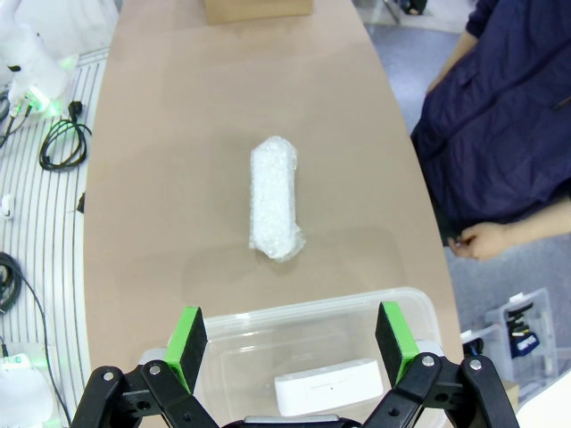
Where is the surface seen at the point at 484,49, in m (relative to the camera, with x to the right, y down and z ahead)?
(0.358, -0.308, 0.451)

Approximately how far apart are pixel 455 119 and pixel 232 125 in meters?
0.426

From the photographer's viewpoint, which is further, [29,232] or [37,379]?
[29,232]

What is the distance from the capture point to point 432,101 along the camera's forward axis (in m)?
0.618

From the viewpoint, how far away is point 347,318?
46.3cm

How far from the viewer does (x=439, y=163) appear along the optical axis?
2.114 ft

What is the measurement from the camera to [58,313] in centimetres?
56.3

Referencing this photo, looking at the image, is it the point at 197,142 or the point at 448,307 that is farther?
the point at 197,142

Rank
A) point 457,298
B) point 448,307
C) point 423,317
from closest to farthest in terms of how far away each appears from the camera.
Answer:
point 423,317
point 448,307
point 457,298

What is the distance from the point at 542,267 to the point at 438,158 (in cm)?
140.3

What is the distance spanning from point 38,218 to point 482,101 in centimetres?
97.5

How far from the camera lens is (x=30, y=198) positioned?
0.636 metres

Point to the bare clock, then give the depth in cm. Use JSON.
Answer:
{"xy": [325, 389], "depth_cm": 36.1}

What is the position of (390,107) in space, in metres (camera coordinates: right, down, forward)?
(0.202, -0.218, 0.581)

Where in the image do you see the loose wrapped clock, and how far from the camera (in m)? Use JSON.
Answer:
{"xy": [274, 205], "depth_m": 0.425}

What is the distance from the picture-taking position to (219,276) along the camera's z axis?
473 mm

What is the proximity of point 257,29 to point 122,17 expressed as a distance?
371 millimetres

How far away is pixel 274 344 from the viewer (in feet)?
1.474

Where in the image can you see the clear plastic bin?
[311,308]

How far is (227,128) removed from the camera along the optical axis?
21.62 inches
